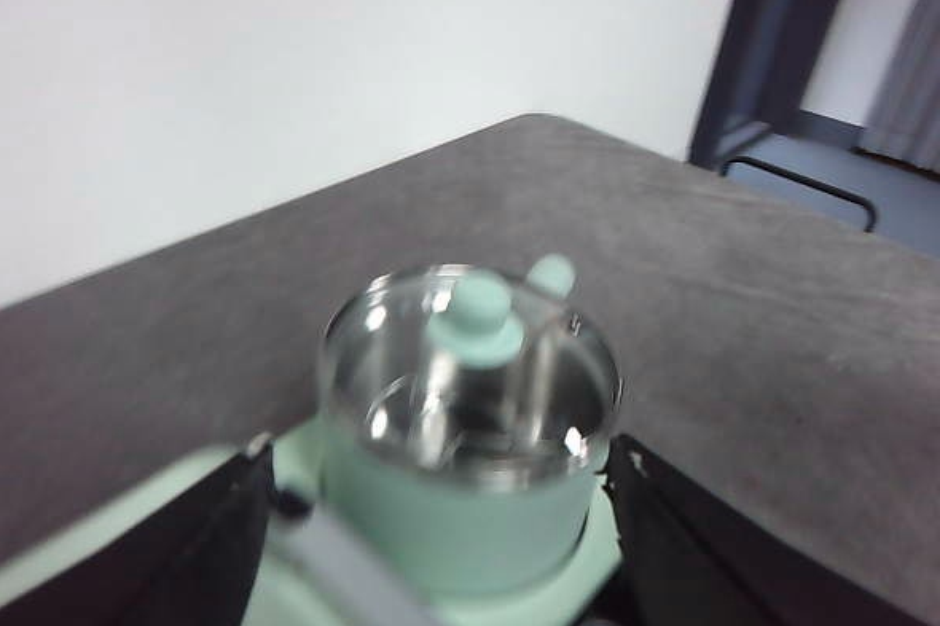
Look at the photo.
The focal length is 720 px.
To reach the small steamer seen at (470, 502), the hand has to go right.
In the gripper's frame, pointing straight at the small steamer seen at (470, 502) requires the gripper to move down.
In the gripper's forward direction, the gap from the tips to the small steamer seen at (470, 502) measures 16.0 centimeters.
